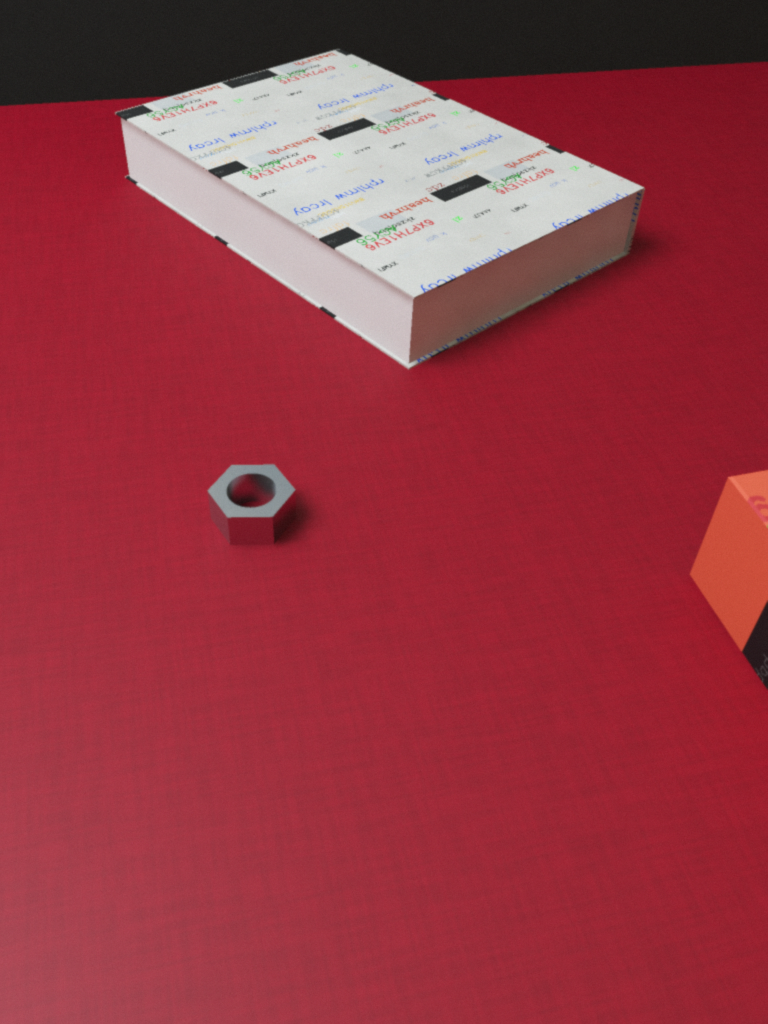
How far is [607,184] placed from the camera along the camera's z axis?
45.2 cm

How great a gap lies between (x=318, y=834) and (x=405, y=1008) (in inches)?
1.90

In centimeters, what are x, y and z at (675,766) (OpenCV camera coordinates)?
(8.3, 7.2, 27.3)

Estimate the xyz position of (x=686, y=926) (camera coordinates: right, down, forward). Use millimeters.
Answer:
(76, 104, 241)

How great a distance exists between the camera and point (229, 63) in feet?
2.422

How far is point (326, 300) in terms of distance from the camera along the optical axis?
426 millimetres

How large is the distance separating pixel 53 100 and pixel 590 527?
1.948 feet

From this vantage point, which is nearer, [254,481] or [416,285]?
[254,481]

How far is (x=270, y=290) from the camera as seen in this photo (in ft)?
1.443

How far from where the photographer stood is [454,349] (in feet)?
1.354

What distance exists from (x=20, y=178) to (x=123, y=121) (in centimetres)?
6.6

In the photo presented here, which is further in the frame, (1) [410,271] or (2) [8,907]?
(1) [410,271]

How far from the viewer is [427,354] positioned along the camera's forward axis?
407 millimetres

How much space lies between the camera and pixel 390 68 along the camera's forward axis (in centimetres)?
77.1

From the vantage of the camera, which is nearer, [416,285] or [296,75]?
[416,285]

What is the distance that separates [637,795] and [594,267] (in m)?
0.280

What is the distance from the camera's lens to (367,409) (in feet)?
1.251
